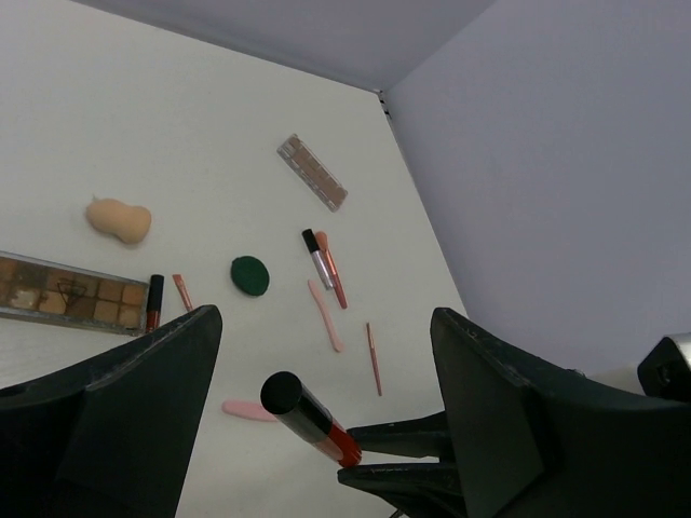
Operator: In a 180-degree rotated copy of this photo, is the gripper to the right of the black cap at <154, 302>?
Robot: no
Operator: If the robot pushed the brown palette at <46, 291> sideways toward the black cap at <154, 302>, would it push to the right or left, as seen by the camera?
Robot: right
Operator: If the image were flipped top to bottom before planning, on which side, left or right, would the brown palette appear?
Robot: left
